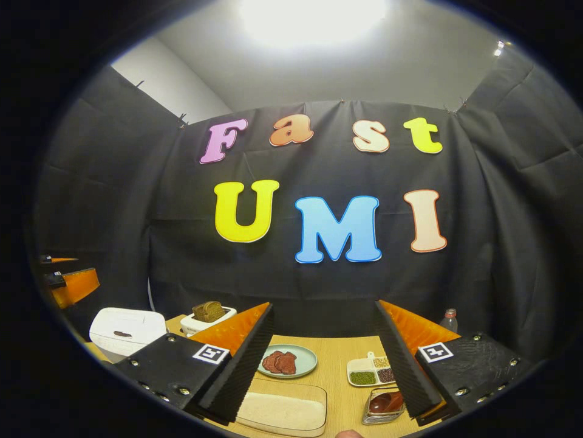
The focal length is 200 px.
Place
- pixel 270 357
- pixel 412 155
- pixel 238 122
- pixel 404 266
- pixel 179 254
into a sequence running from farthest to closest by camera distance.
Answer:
1. pixel 238 122
2. pixel 179 254
3. pixel 412 155
4. pixel 404 266
5. pixel 270 357

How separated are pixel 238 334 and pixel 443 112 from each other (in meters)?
1.51

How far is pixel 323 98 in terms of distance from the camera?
1813 millimetres

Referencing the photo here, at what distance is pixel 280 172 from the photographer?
2.834ft

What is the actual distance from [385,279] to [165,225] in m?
1.11

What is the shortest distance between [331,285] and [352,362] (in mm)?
355

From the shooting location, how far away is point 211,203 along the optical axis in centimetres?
88.2

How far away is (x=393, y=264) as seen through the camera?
26.29 inches

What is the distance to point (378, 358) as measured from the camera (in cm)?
39.5

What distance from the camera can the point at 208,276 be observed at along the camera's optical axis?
810 mm

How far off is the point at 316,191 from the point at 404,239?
431 millimetres

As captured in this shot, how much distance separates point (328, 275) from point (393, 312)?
2.073 feet

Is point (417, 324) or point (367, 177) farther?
point (367, 177)

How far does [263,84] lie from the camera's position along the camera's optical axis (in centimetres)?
171.1

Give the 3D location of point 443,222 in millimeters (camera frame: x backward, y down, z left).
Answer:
(-648, 14, -639)

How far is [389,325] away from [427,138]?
1.09m

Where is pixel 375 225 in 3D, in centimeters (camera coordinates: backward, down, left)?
(-72.1, 2.8, -33.1)

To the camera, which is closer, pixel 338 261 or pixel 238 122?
pixel 338 261

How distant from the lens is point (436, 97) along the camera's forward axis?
1233 mm

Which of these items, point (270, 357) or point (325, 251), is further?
point (325, 251)

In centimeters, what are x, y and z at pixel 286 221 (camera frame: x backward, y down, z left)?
(-80.1, 1.0, 2.1)

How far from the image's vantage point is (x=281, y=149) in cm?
89.9

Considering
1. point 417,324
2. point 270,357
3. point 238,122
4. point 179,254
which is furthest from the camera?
point 238,122
